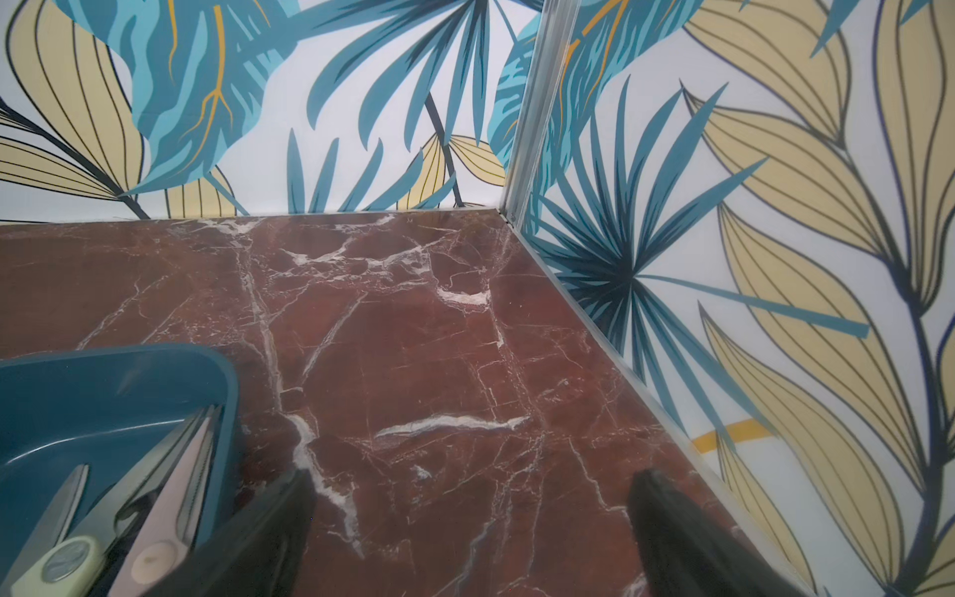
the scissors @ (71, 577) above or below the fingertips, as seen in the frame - Below
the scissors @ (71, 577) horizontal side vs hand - Left
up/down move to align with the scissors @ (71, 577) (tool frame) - 9.5 centimetres down
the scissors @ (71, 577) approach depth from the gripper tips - 2.2 centimetres
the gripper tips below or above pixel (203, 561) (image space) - Above
